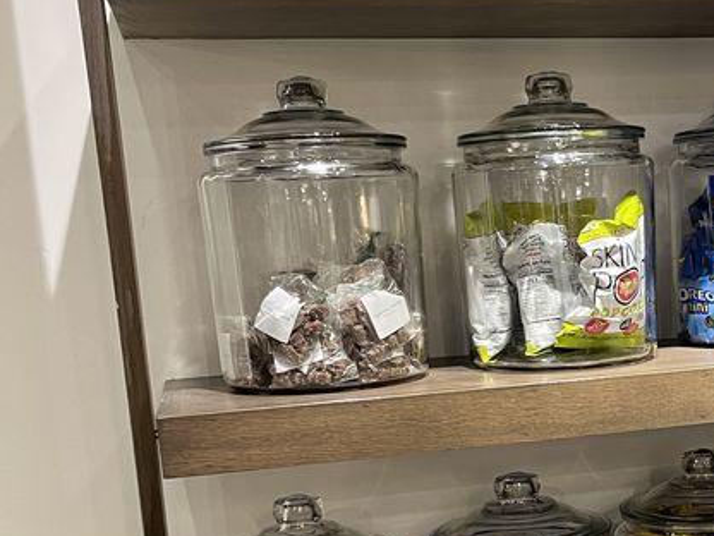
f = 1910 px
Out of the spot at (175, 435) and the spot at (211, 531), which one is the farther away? spot at (211, 531)
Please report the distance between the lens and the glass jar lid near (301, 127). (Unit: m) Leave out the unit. 1.84
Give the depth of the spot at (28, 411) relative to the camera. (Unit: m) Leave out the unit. 1.98
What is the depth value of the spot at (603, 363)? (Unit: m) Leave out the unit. 1.91
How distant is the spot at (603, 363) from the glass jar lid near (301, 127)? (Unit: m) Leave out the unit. 0.37
